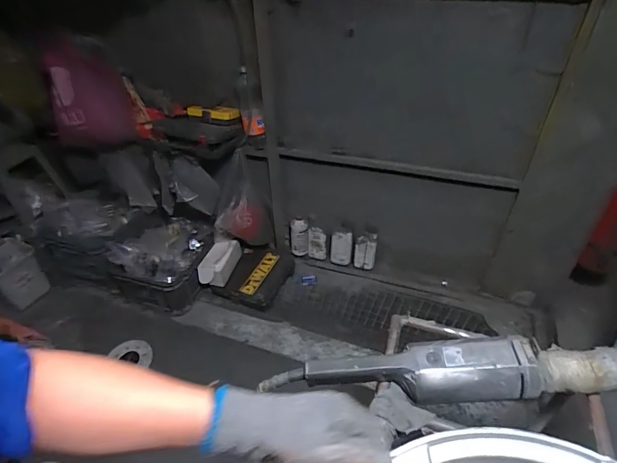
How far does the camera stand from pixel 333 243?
1699 millimetres

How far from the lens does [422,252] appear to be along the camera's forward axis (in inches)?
64.41

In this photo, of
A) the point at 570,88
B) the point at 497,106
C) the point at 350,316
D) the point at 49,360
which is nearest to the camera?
the point at 49,360

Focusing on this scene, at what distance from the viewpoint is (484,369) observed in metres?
0.58

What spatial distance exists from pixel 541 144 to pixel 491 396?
3.661 feet

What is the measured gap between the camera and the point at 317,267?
5.736ft

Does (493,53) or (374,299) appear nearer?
(493,53)

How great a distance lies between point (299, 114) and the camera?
1666 mm

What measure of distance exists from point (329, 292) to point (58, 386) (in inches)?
54.57

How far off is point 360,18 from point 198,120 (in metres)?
0.68

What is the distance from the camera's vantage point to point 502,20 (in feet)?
3.83

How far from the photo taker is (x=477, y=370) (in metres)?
0.58

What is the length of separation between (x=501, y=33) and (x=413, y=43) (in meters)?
0.27

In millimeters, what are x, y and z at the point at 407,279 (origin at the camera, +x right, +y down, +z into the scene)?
(425, 205, 1672)

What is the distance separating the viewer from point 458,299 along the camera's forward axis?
1632mm

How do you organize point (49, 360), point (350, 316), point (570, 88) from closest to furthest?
point (49, 360), point (570, 88), point (350, 316)

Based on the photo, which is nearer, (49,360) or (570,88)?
(49,360)

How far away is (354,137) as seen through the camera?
1.78 metres

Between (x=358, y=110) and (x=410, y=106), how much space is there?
0.22 m

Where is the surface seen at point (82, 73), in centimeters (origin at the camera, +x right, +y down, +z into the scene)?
(-75.6, -53.1, 130.0)

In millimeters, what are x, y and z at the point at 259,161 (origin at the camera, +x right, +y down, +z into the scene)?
(-195, -281, 1556)

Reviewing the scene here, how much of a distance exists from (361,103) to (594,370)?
1.26 meters

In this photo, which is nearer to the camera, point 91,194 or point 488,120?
point 488,120
